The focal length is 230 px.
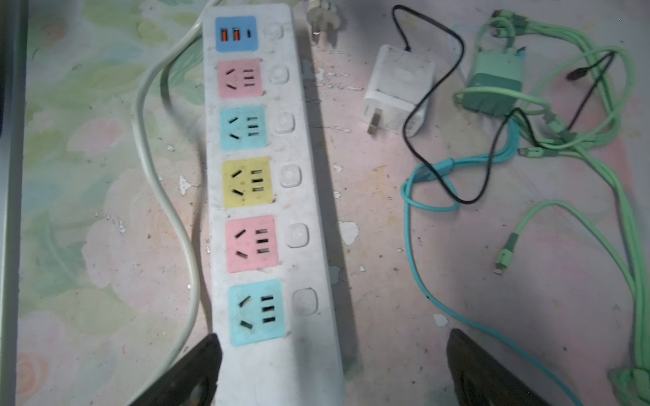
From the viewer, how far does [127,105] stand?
20.5 centimetres

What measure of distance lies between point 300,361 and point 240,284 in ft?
0.197

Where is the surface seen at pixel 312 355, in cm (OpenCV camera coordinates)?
(-1.2, 8.5, 14.6)

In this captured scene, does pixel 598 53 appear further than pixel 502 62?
Yes

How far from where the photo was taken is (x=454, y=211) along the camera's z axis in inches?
8.14

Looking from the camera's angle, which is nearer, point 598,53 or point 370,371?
point 370,371

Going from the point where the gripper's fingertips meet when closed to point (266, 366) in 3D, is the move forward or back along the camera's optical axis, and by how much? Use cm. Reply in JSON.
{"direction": "forward", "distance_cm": 4.8}

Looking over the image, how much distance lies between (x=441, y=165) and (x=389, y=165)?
0.044m

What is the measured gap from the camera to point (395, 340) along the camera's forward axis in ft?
0.590

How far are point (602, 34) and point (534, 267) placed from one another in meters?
0.288

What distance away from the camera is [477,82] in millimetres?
207

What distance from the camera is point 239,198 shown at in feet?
0.538

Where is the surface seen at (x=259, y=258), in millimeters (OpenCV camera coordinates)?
(-49, 30, 156)

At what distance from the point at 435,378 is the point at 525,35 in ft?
1.142

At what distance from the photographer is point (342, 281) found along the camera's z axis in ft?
0.611

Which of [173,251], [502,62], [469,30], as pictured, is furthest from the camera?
[469,30]

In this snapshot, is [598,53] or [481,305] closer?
[481,305]

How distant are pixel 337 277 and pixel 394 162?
0.362 ft

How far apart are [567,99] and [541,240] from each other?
0.508 ft

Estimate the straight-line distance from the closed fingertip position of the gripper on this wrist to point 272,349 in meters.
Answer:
0.069

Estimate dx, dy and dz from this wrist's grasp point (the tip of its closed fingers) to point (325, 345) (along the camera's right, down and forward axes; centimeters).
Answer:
(-0.3, 3.0, 5.3)

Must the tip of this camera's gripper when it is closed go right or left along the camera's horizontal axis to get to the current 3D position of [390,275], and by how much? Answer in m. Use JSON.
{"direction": "right", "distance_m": 0.050}

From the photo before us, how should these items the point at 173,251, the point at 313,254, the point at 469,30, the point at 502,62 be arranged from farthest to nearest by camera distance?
the point at 469,30 > the point at 502,62 > the point at 173,251 > the point at 313,254

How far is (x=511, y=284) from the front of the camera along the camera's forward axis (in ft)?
0.645

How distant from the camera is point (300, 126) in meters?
0.180

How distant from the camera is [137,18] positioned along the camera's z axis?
22.5cm

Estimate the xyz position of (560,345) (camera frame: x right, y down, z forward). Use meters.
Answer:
(0.190, 0.103, 0.189)
